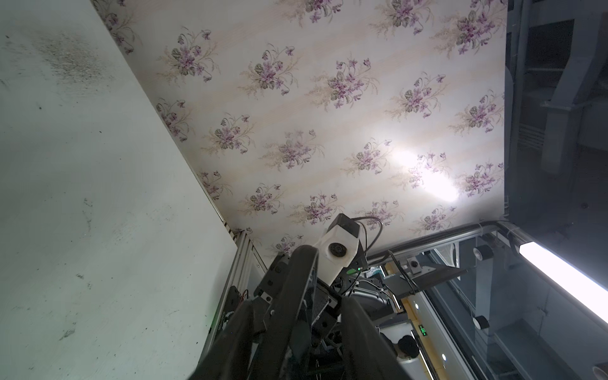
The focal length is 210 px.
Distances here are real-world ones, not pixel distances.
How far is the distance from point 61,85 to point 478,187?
1.115 m

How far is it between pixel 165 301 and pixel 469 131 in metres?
0.925

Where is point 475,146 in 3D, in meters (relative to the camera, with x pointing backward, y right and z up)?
(-0.706, 0.581, 0.128)

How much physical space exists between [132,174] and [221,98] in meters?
0.312

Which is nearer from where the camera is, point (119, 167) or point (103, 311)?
point (103, 311)

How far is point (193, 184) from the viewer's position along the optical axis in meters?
0.595

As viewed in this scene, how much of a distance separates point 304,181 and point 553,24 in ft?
8.216

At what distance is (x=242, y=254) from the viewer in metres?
0.731

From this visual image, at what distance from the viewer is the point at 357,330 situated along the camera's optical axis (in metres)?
0.076

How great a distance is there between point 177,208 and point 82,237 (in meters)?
0.203

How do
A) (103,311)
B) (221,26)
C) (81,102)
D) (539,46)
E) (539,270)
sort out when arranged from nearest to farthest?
(103,311)
(81,102)
(221,26)
(539,270)
(539,46)

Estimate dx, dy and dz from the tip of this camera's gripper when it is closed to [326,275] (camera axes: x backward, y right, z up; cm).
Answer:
(-16.7, 3.4, -5.0)

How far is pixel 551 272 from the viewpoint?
591mm

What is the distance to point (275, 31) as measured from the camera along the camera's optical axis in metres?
0.555

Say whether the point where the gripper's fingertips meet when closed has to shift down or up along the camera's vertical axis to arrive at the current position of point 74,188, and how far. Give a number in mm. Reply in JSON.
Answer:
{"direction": "up", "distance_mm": 49}

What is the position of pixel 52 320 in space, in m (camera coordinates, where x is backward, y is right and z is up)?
(-0.250, -0.290, -0.146)

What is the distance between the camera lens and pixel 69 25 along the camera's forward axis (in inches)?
15.24

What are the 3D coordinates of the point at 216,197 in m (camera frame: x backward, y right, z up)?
(-0.748, -0.292, -0.033)

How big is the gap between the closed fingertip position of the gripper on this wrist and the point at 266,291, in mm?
197

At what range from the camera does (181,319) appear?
1.379ft

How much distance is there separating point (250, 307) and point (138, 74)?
724 mm

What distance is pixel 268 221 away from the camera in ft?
2.624

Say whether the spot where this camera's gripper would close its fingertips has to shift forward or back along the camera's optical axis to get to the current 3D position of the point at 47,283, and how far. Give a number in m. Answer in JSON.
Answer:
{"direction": "forward", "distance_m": 0.162}

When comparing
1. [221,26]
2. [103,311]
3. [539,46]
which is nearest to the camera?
[103,311]

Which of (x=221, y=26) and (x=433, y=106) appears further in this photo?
(x=433, y=106)

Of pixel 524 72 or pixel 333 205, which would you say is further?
pixel 524 72

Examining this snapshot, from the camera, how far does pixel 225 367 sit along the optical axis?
63 mm
